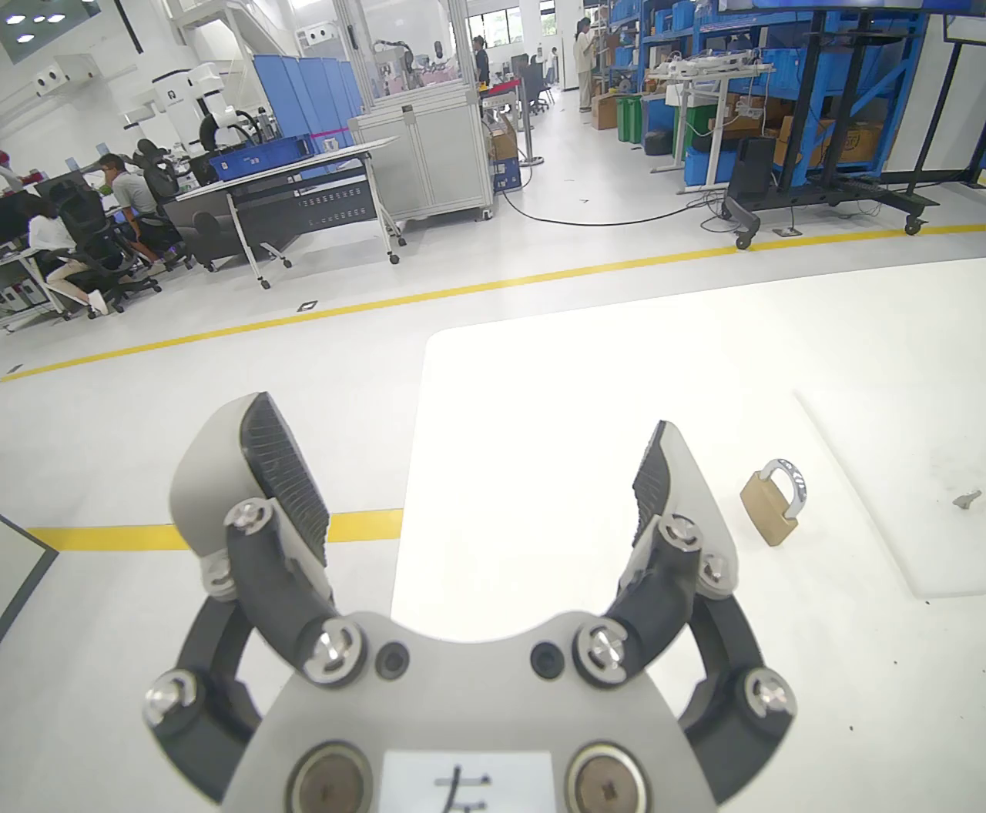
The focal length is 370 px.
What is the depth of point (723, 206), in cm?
218.6
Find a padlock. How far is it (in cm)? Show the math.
Pixel: (775, 517)
Opposite edges: (758, 471), (796, 526)
Span in the image = sqrt((796 - 758)**2 + (526 - 471)**2) = 67 px
Actual span ~ 4.2 cm
Distance from the camera = focal length * actual span / span in the image = 370 * 4.2 / 67 = 23.2 cm
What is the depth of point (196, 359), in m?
2.149
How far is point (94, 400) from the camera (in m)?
2.036
